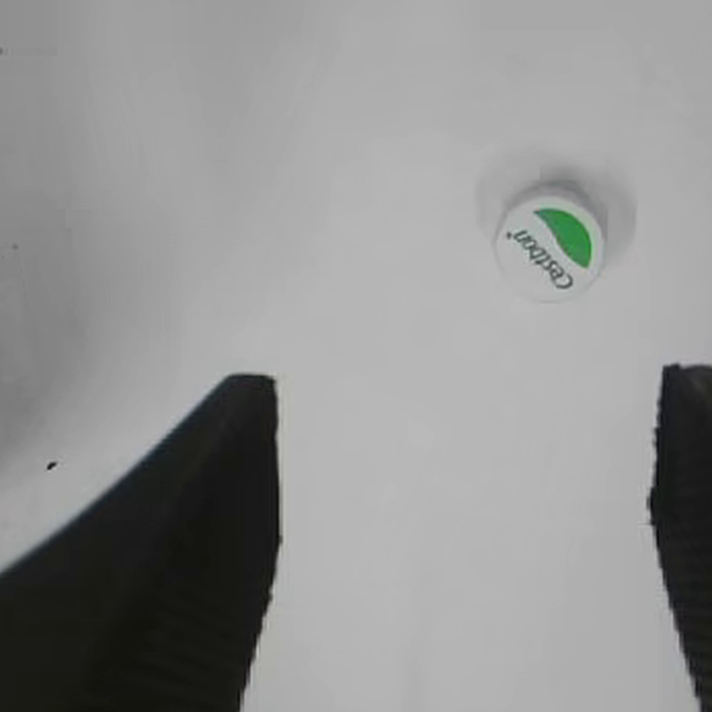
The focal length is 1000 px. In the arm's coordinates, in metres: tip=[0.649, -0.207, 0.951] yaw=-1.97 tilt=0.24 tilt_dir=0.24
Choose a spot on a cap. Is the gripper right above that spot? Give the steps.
Cap: pixel (550, 245)
Spot straight below the gripper: (544, 191)
Gap right in the picture ≈ 0.002 m
Gap up in the picture ≈ -0.015 m
Picture right, in the arm's axes = (cos(yaw), sin(yaw)) = (cos(-1.97), sin(-1.97)) = (-0.389, -0.921)
Picture up, in the arm's axes = (-sin(yaw), cos(yaw)) = (0.921, -0.389)
Move = gap right · picture right + gap up · picture up = 0.002 · (-0.389, -0.921) + (-0.015) · (0.921, -0.389) = (-0.015, 0.004) m
New position = tip + move = (0.649, -0.207) + (-0.015, 0.004) = (0.634, -0.203) m
Length of the move = √((-0.015)² + 0.004²) = 0.016 m
Lined up (within 0.02 m)? 0.016 < 0.02, so yes
